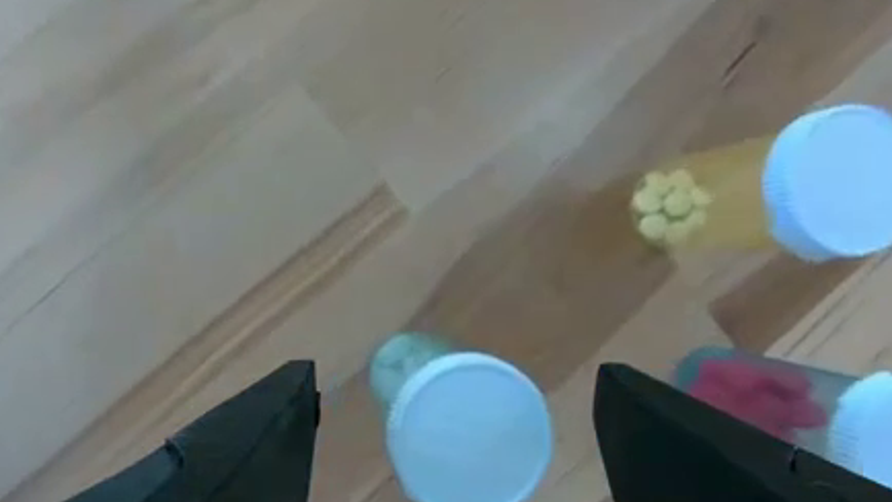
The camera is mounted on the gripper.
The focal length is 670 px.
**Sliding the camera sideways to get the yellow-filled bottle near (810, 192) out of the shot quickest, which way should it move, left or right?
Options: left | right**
left

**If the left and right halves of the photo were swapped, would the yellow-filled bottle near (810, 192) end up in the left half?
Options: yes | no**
yes

